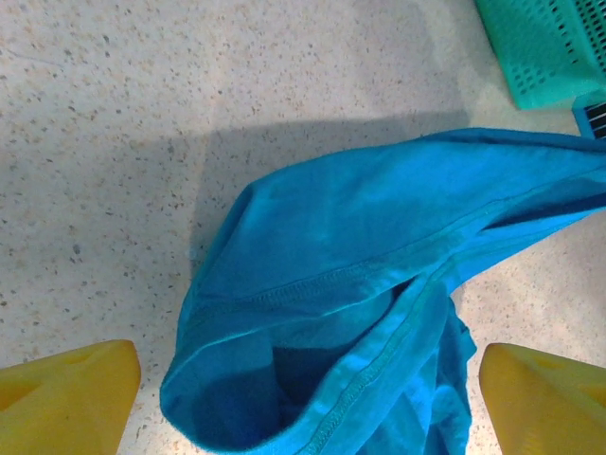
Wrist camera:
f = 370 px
How far laterally do the gripper fingers have to travel to be aligned with the t-shirt at pixel 379,284? Round it. Tell me briefly. -> 4 centimetres right, roughly.
Would a 20 centimetres advance of the TCP along its approach vector fall short of the t-shirt at pixel 379,284? -> nope
